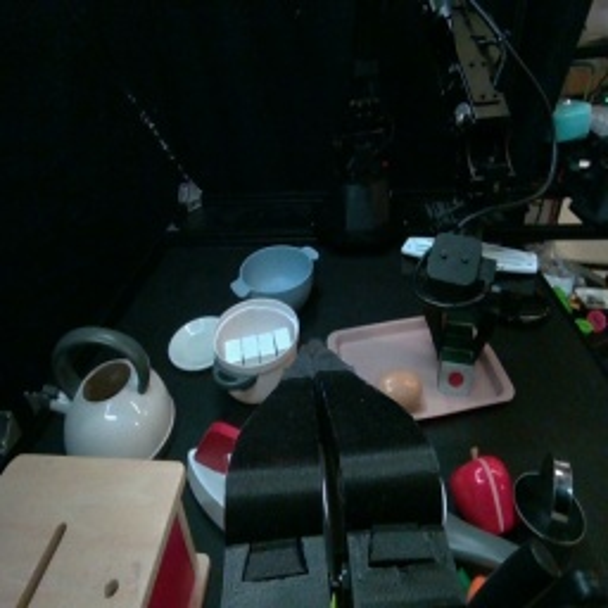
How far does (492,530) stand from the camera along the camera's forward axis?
0.32 meters

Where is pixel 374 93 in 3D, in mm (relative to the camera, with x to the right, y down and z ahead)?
(125, -291, 674)

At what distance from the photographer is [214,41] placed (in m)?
0.82

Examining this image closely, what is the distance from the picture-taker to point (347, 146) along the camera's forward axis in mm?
696

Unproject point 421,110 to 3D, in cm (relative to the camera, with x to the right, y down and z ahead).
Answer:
(26.1, -33.1, 83.2)

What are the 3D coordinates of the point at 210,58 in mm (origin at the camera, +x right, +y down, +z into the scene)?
(-215, -422, 837)

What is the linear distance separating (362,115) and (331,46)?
21.3cm

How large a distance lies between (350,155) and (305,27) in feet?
0.88

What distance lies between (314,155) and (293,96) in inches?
4.45

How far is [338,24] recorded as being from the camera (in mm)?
781

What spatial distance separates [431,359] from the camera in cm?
52.2

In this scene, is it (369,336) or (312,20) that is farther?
(312,20)

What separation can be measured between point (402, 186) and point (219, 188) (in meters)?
0.47

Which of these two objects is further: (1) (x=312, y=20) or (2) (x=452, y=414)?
(1) (x=312, y=20)

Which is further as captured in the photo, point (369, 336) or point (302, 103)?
point (302, 103)

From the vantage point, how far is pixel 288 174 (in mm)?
934

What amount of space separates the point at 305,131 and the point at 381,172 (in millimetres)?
256

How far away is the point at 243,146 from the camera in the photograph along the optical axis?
36.04 inches

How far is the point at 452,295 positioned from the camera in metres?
0.39

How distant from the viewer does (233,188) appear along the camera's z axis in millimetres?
968

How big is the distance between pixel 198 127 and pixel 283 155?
0.21m
